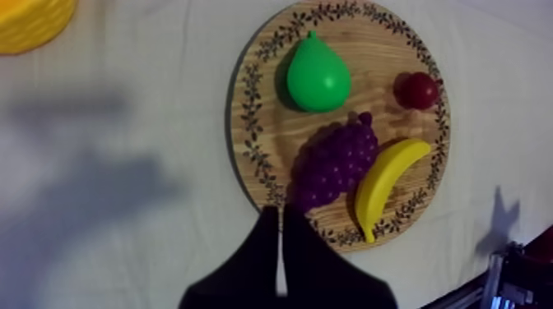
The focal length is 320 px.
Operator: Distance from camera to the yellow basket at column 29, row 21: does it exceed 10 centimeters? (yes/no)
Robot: yes
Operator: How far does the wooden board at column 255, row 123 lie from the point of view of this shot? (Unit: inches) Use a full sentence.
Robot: The wooden board at column 255, row 123 appears at a camera distance of 13.6 inches.
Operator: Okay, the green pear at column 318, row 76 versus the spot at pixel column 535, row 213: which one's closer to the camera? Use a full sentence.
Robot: Between the green pear at column 318, row 76 and the spot at pixel column 535, row 213, the one that comes first in depth is the green pear at column 318, row 76.
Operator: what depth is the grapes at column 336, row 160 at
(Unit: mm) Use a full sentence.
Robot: The range from the camera to the grapes at column 336, row 160 is 325 millimeters.
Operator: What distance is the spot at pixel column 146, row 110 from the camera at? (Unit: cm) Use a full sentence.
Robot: Seen from the camera, the spot at pixel column 146, row 110 lies at a depth of 31.7 centimeters.
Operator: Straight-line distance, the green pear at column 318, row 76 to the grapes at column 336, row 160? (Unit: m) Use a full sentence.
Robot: From the green pear at column 318, row 76 to the grapes at column 336, row 160 it is 0.088 meters.
